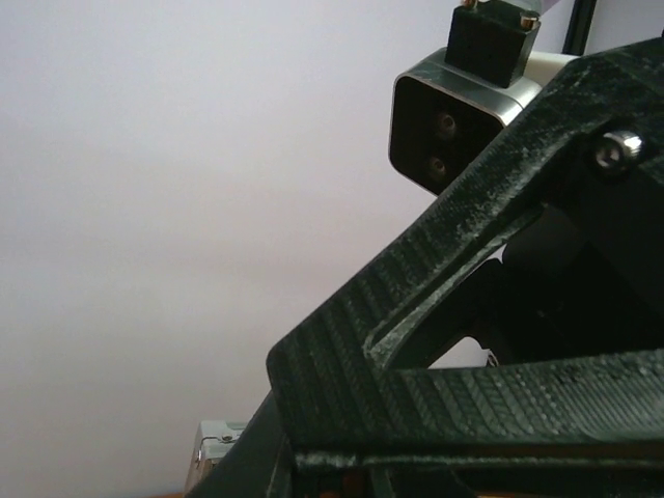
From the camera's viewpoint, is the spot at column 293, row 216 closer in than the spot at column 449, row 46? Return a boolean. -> False
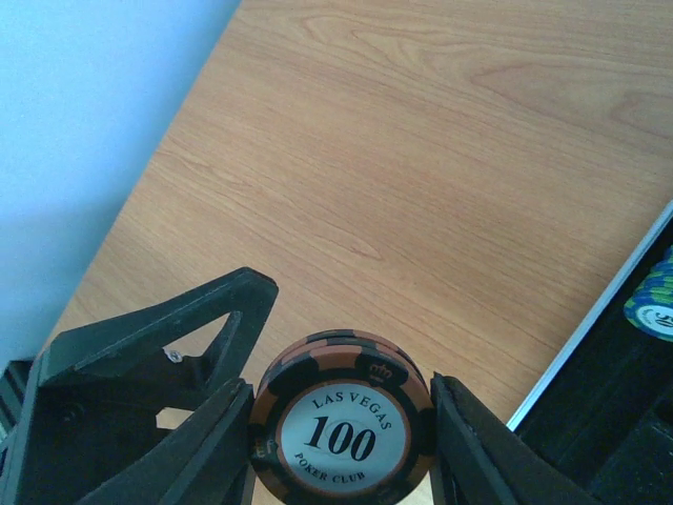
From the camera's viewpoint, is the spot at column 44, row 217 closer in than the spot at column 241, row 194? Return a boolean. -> False
